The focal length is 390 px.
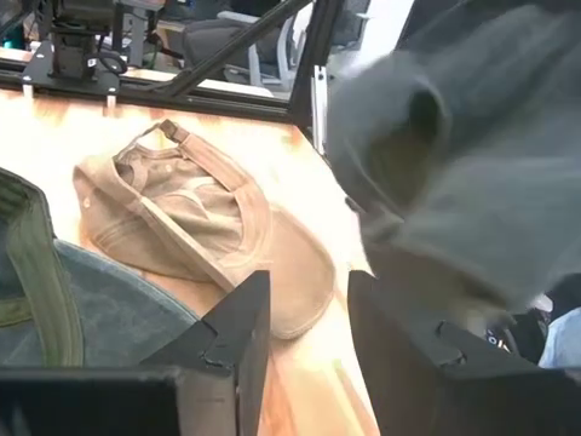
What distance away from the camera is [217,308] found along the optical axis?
79mm

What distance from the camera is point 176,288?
0.321m

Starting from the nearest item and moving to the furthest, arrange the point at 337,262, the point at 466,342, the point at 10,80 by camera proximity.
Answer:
the point at 466,342
the point at 337,262
the point at 10,80

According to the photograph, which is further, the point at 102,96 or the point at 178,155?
the point at 102,96

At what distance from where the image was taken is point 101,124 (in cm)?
52.3

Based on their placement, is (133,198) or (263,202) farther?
(263,202)

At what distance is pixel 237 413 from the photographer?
0.196 feet

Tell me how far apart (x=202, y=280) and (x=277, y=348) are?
0.087 m

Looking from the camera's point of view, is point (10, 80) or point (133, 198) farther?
point (10, 80)

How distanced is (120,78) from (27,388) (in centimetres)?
68.6

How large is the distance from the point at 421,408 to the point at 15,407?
0.192ft

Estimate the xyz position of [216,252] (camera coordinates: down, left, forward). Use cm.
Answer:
(3.2, 6.9, 35.8)

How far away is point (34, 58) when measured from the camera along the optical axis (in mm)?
583

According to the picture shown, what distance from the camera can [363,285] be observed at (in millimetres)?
95

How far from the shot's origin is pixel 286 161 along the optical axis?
1.902 ft

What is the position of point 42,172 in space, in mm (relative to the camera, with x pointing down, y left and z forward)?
(-48, 261, 401)

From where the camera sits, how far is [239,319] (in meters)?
0.074

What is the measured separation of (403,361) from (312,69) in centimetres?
64.9

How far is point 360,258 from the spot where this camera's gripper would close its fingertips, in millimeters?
328

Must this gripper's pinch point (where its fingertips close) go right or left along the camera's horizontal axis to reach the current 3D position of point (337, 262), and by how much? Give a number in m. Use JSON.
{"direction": "right", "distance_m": 0.042}

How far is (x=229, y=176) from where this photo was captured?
456 mm

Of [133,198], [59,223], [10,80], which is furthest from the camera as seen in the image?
[10,80]

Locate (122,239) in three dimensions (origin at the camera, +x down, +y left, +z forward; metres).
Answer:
(0.019, 0.147, 0.336)

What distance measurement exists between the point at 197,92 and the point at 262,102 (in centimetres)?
11.8

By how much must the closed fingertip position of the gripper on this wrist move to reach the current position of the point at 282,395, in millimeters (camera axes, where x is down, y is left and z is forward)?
(102, 12, 159)

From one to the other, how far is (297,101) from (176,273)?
45.6 centimetres

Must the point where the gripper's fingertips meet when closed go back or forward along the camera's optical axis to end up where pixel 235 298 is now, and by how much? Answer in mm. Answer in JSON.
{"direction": "back", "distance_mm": 25}
